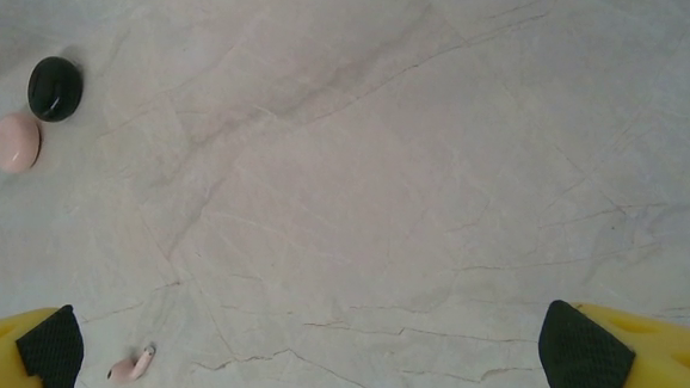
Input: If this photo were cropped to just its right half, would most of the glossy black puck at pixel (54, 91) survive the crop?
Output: no
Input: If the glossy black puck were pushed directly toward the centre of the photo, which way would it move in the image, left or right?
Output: right
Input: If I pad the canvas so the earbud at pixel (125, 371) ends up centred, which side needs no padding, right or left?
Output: right
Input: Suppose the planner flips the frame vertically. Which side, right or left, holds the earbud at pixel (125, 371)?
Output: left
